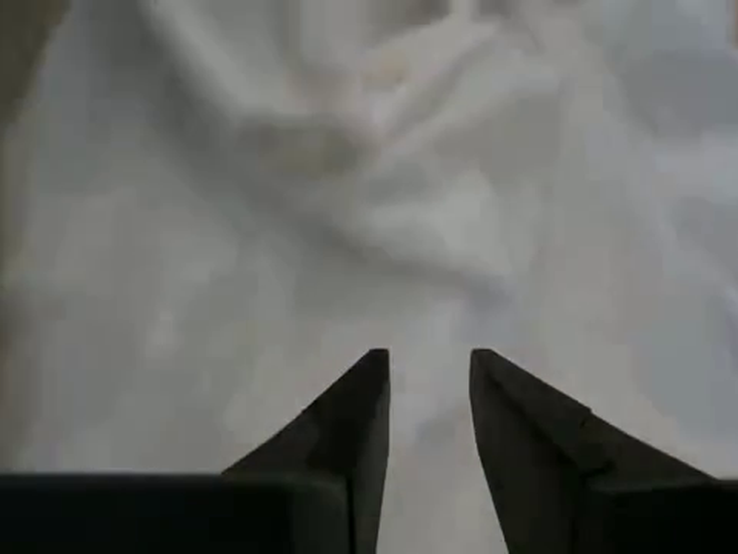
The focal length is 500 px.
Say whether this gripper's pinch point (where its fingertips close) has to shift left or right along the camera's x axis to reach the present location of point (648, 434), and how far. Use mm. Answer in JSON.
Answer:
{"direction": "right", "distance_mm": 129}

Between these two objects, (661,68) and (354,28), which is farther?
(661,68)

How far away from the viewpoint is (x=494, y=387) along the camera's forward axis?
8.6 centimetres

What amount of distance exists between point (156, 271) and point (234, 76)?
77mm

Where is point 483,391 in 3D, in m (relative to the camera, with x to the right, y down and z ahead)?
(0.021, 0.022, 0.092)

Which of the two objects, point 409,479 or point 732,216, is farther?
point 732,216

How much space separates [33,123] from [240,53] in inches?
2.87

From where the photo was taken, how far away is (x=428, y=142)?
21.7 cm

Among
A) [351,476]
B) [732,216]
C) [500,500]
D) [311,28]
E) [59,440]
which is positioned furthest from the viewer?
[732,216]

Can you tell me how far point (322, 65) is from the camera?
201 mm

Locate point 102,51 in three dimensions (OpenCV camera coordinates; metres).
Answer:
(-0.086, -0.073, 0.163)

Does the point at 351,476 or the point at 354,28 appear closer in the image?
the point at 351,476

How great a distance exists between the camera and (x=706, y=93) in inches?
12.18

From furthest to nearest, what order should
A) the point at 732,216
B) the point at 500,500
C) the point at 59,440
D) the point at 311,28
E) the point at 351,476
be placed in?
the point at 732,216, the point at 311,28, the point at 59,440, the point at 500,500, the point at 351,476

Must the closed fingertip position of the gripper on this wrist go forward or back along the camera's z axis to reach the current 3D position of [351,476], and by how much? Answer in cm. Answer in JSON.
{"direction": "back", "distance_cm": 5.1}

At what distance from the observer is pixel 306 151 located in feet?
0.62

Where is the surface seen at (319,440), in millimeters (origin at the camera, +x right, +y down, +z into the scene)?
(-7, 22, 65)

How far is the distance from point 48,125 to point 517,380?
0.15 meters

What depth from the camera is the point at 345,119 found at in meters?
0.20

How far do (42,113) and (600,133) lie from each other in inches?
10.41

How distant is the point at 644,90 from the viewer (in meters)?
0.30

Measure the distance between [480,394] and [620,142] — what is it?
0.821ft

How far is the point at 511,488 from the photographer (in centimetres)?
7.9

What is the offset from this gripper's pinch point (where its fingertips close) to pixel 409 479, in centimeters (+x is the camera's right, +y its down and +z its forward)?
(0.1, 5.4, 7.2)

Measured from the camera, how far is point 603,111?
28.3cm

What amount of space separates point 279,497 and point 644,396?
0.27 metres

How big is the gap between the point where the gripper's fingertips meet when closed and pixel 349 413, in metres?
0.04
